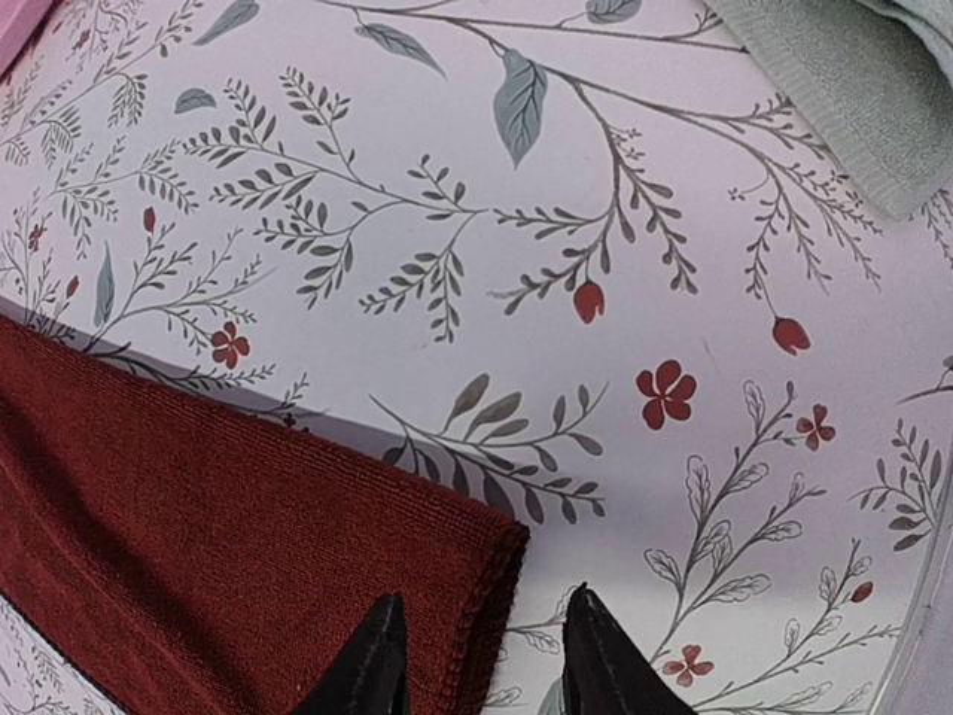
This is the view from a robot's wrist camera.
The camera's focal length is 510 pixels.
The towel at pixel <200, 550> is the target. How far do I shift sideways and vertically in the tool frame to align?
3.5 inches to the left, 1.1 inches down

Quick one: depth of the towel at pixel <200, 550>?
5.4 inches

